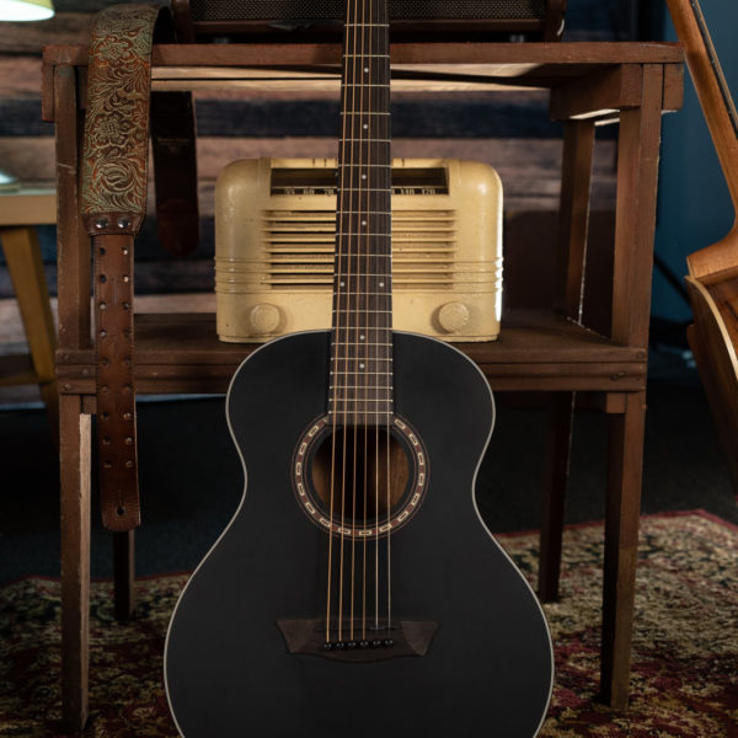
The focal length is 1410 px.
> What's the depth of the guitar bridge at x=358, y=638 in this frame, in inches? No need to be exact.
52 in.
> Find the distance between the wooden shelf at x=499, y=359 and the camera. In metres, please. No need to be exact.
1.46 m.
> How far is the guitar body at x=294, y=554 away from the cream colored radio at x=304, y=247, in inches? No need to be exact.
13 in.
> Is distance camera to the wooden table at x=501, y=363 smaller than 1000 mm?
No.
